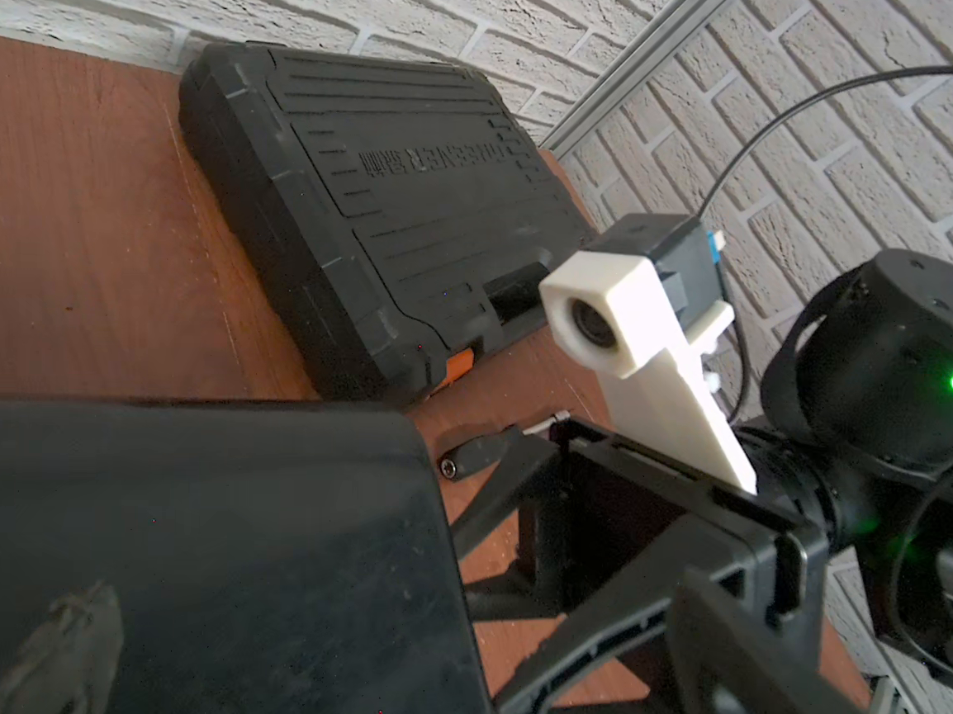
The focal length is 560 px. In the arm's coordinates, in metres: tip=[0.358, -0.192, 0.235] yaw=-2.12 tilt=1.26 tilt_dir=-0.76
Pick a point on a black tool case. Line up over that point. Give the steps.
Black tool case: pixel (404, 218)
Spot straight below the gripper: (291, 640)
Offset right in the picture ≈ 0.094 m
Offset up in the picture ≈ 0.271 m
Picture right, in the arm's axes = (cos(yaw), sin(yaw)) = (cos(-2.12), sin(-2.12)) = (-0.522, -0.853)
Picture up, in the arm's axes = (-sin(yaw), cos(yaw)) = (0.853, -0.522)
Move = offset right * picture right + offset up * picture up = 0.094 * (-0.522, -0.853) + 0.271 * (0.853, -0.522) = (0.182, -0.222) m
New position = tip + move = (0.358, -0.192) + (0.182, -0.222) = (0.540, -0.414) m
Distance to move = sqrt(0.182^2 + (-0.222)^2) = 0.287 m
Lined up already (within 0.02 m)? 0.287 >= 0.02, so no
